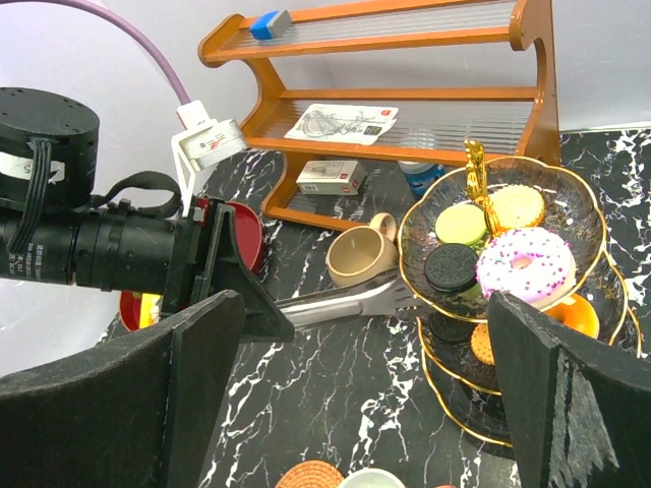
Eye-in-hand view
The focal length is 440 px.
- Should the robot shift its gripper right or left to make more space between the gripper and the pink donut near (526,264)?
- Left
- In camera terms, the target is the pink donut near (526,264): what left/right, up/down and forward/back move should the cookie near (452,259) make to get there?
- Right by 4.5 cm, down by 0.2 cm, back by 4.7 cm
